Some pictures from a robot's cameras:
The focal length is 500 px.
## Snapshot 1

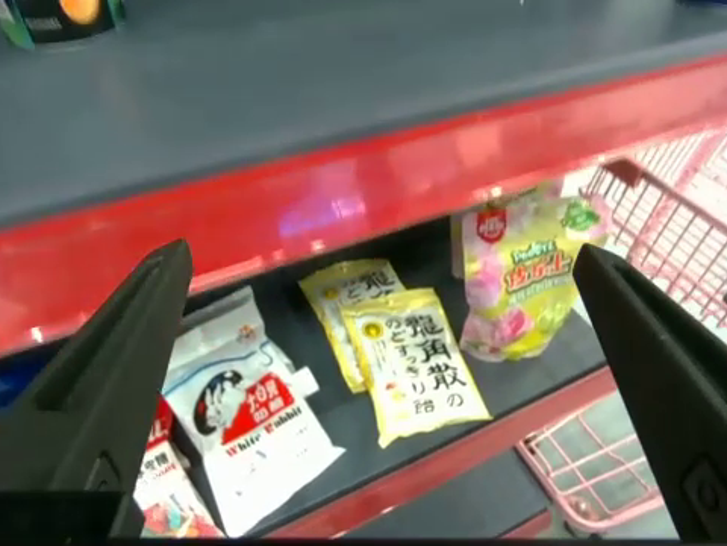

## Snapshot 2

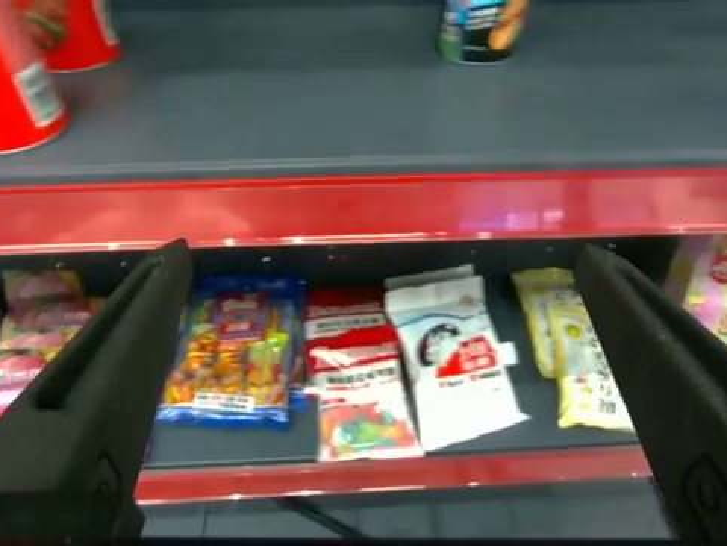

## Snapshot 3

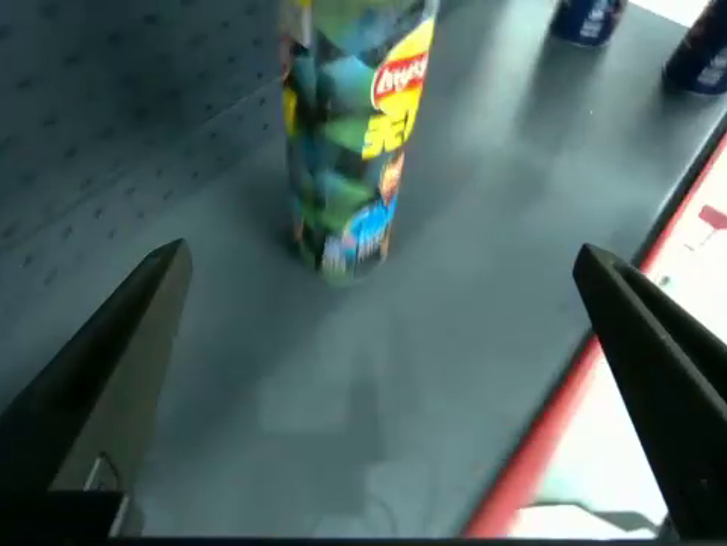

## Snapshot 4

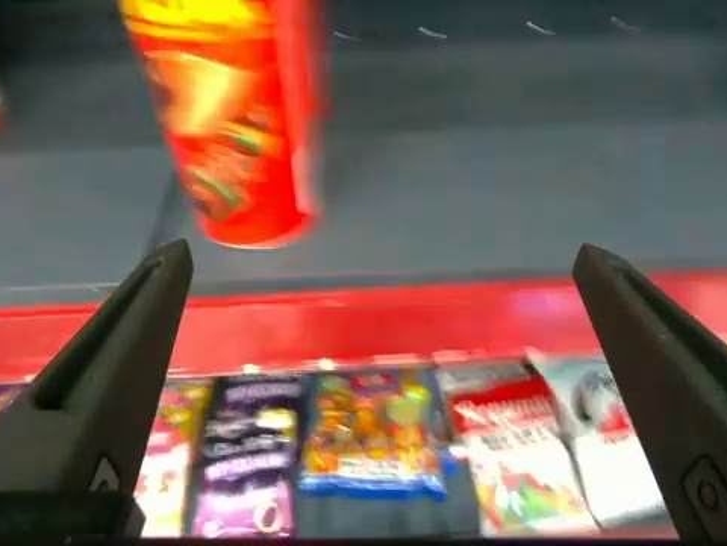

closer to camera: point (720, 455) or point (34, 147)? point (720, 455)
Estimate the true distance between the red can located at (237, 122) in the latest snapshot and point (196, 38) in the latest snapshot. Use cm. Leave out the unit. 3.5
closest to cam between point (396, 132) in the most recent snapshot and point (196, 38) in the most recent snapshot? point (196, 38) in the most recent snapshot
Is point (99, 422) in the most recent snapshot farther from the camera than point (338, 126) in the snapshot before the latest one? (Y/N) N.
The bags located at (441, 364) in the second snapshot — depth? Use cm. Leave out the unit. 63.6
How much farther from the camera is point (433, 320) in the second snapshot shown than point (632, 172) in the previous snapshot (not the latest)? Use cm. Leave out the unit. 24.9
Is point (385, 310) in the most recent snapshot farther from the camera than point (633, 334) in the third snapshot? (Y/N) Y.
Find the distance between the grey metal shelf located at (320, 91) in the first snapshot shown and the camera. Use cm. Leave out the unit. 22.6
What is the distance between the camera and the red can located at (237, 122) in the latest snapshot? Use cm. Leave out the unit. 21.1
